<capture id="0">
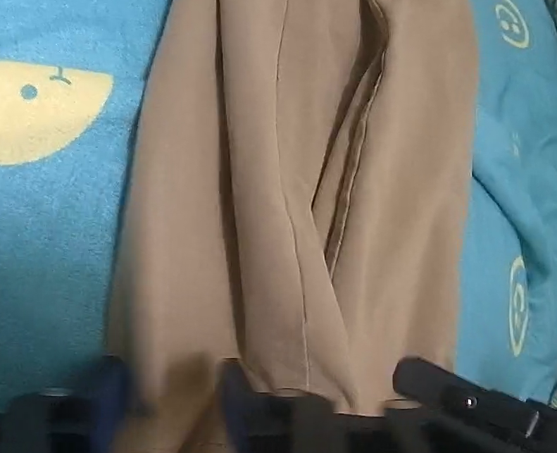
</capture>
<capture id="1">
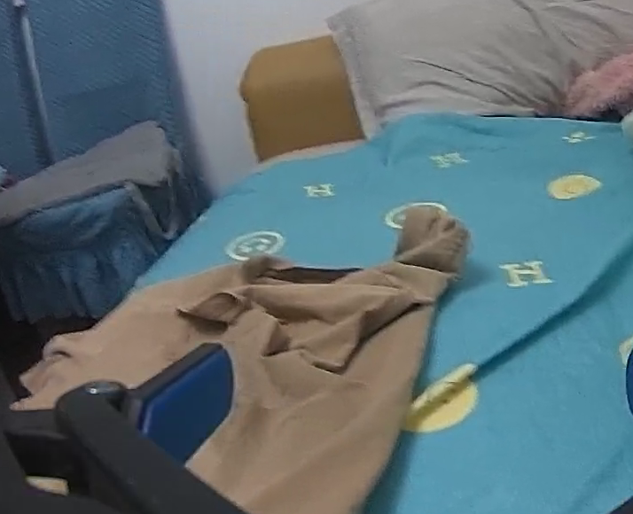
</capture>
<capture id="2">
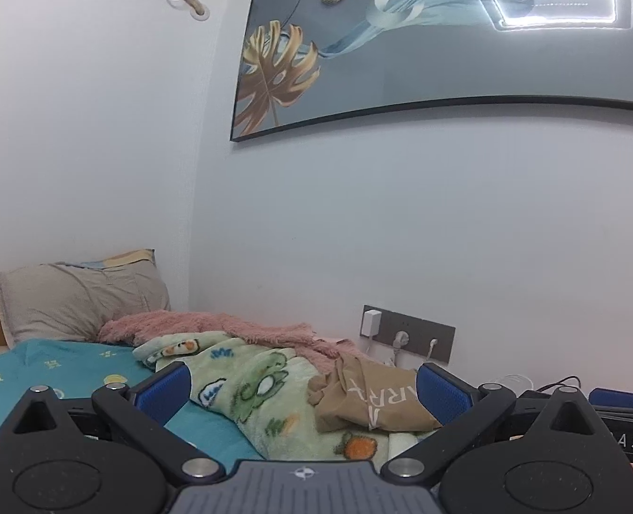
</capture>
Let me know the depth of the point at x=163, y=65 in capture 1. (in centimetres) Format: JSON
{"answer_cm": 140.2}
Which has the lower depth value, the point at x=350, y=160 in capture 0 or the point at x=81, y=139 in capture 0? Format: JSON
{"answer": "point at x=81, y=139 in capture 0"}
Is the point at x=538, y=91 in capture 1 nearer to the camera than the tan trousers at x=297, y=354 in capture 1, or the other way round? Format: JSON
{"answer": "tan trousers at x=297, y=354 in capture 1"}
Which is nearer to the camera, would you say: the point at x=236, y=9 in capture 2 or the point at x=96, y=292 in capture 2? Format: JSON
{"answer": "point at x=96, y=292 in capture 2"}
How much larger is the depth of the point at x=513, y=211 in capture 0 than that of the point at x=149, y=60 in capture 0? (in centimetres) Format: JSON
{"answer_cm": 19.2}
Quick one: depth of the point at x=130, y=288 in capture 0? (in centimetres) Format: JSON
{"answer_cm": 15.9}
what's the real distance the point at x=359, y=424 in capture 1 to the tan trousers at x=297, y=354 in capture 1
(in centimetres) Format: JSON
{"answer_cm": 9.0}
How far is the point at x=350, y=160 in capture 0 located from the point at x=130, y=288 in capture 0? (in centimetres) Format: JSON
{"answer_cm": 10.9}
